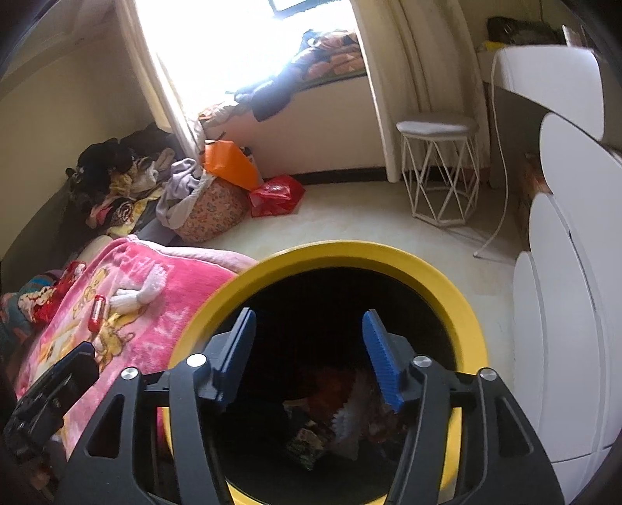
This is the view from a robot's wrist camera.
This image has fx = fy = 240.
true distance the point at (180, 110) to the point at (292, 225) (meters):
1.32
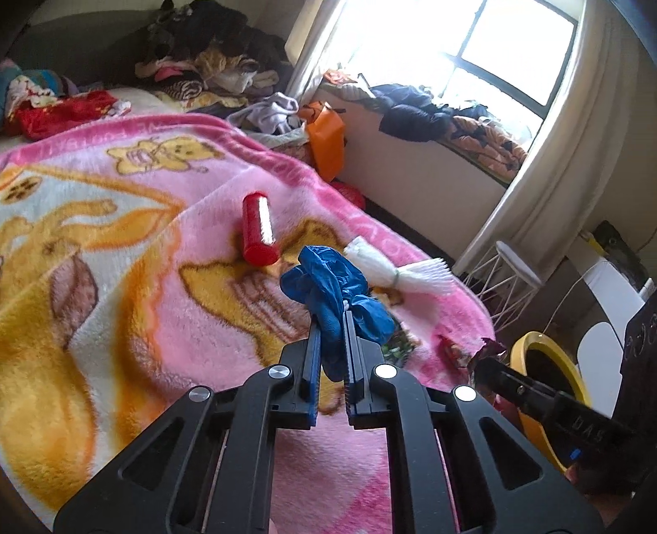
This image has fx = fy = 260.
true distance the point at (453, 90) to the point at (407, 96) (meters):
0.77
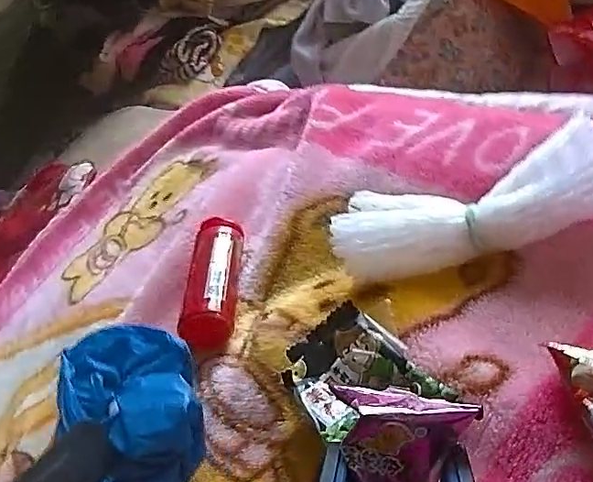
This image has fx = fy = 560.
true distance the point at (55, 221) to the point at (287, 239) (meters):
0.56
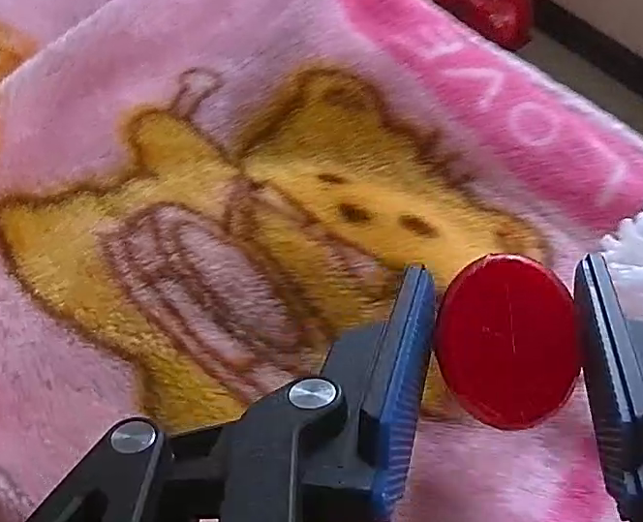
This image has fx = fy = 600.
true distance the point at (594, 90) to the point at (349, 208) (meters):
1.33
